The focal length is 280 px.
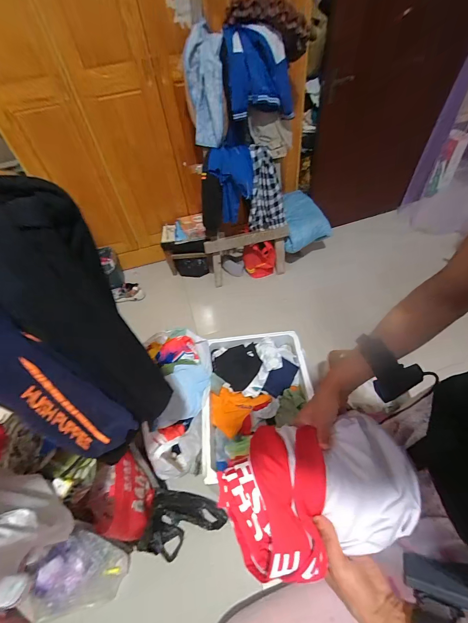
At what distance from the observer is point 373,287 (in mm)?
2125

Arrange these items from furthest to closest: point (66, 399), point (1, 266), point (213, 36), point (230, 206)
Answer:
point (230, 206) → point (213, 36) → point (66, 399) → point (1, 266)

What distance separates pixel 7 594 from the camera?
0.391 meters

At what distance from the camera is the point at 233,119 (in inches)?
52.50

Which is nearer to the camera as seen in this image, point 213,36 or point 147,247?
point 213,36

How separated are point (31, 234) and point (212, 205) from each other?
121.3 centimetres

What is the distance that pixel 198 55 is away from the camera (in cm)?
118.0

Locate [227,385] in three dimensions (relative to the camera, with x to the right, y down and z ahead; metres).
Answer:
(-0.029, 0.314, 1.200)

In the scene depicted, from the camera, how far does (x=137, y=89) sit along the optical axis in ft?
4.332

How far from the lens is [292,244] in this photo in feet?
5.795

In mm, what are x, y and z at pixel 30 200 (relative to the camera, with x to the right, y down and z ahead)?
(-284, -154, 392)

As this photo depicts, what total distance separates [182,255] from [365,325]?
140.6 centimetres

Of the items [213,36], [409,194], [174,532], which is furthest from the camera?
[409,194]

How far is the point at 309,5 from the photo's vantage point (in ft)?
4.708

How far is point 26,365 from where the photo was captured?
416 millimetres

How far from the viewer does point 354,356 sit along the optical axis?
464 mm

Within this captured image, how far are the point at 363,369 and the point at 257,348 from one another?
0.800 m

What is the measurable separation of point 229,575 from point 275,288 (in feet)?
5.048

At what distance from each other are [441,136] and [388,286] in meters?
1.124

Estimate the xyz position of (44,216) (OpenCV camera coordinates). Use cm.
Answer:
(-26.9, -13.4, 39.9)

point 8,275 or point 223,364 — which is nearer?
point 8,275

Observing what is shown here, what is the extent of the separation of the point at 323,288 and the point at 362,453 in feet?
5.951

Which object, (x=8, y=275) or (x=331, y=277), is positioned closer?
(x=8, y=275)
